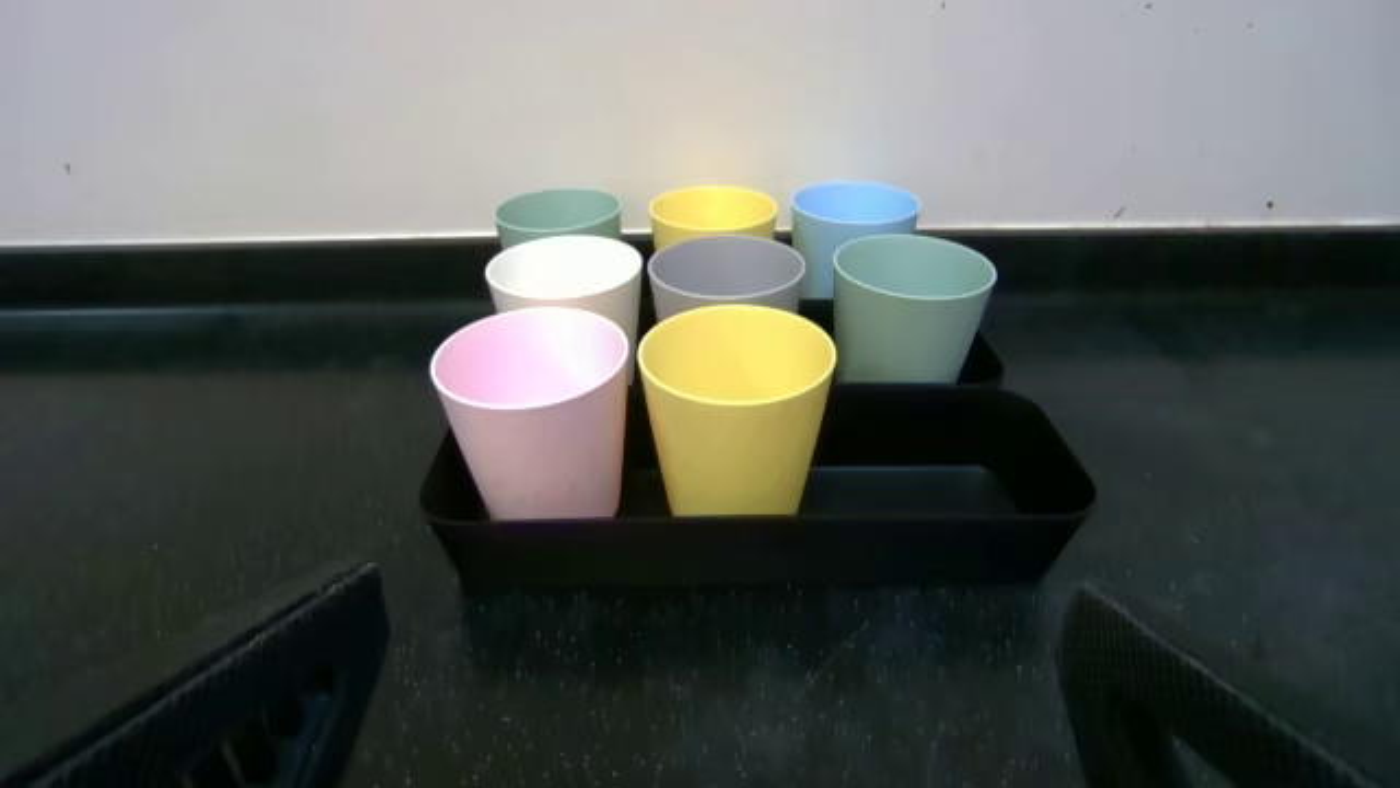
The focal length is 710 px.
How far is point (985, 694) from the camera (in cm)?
24.8
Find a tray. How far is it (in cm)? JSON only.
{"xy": [946, 478], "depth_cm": 34.4}
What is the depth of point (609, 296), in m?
0.334
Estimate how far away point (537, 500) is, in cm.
28.0
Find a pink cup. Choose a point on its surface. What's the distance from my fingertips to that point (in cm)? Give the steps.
Where the fingertips would meet: pixel (686, 658), depth ≈ 9.6 cm
Pink cup: pixel (534, 410), depth ≈ 25.0 cm
Forward = object depth - fingertip depth = 25.0 - 9.6 = 15.4 cm
Right of the fingertips ≈ -5.3 cm
Down from the fingertips ≈ -3.1 cm
Distance = sqrt(forward^2 + right^2 + down^2) = sqrt(15.4^2 + (-5.3)^2 + (-3.1)^2) = 16.6 cm
